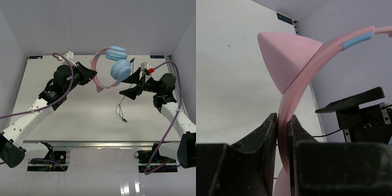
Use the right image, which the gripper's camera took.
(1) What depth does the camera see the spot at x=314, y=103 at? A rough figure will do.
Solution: 79 centimeters
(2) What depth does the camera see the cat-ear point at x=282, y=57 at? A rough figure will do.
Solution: 12 centimeters
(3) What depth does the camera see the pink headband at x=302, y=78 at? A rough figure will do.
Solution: 12 centimeters
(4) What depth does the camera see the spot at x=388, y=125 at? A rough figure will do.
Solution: 28 centimeters
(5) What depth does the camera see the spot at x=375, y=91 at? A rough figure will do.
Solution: 28 centimeters
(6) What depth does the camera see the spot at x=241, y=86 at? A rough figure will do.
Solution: 50 centimeters
